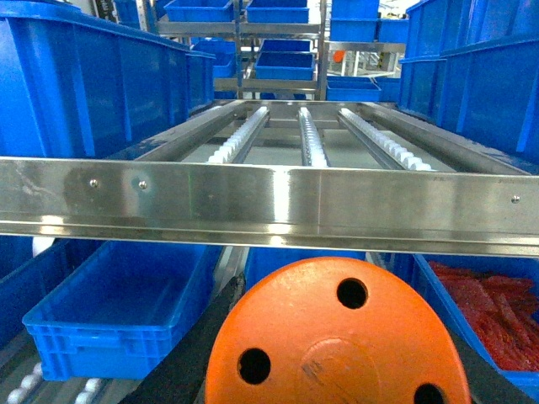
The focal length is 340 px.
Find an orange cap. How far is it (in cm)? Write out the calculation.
Pixel: (337, 332)
Edge pixels: (220, 330), (446, 330)
Apparent size = 446 - 220 = 226 px
Physical size ≈ 4.3 cm
Distance = focal length * physical size / apparent size = 340 * 4.3 / 226 = 6.5 cm
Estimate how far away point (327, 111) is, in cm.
124.3
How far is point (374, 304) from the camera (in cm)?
6.3
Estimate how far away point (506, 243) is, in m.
0.382
